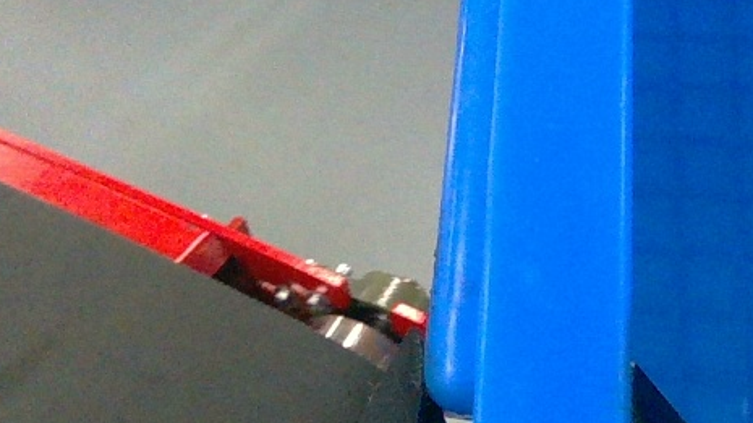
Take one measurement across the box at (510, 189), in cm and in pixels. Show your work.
True span ≈ 2.0 cm
Edge pixels: (444, 189), (630, 189)
Span in the image = 630 − 444 = 186 px
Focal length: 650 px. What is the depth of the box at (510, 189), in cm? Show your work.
Depth = focal length × true span ÷ span in the image = 650 × 2.0 ÷ 186 = 7.0 cm
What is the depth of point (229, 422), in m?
0.365
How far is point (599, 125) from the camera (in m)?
0.071
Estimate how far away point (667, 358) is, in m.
0.221
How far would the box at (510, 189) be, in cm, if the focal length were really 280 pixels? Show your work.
Depth = focal length × true span ÷ span in the image = 280 × 2.0 ÷ 186 = 3.0 cm
